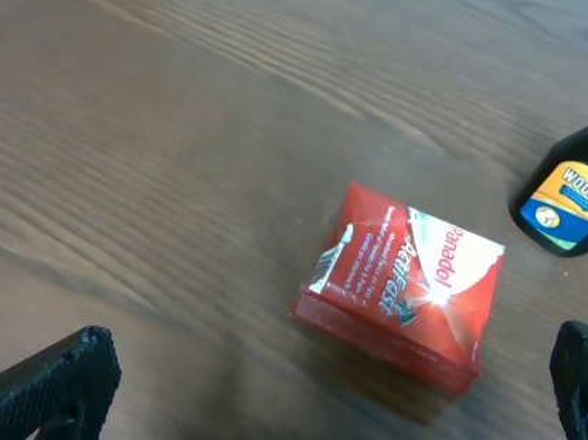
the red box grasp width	8 centimetres.
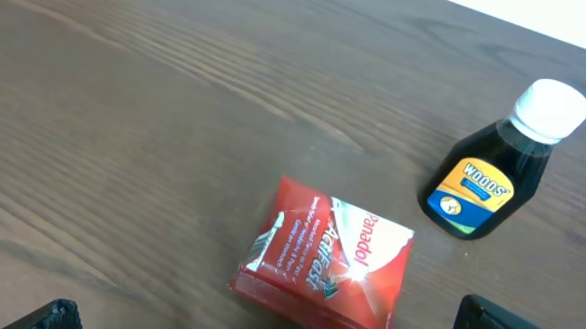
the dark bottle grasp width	5 centimetres.
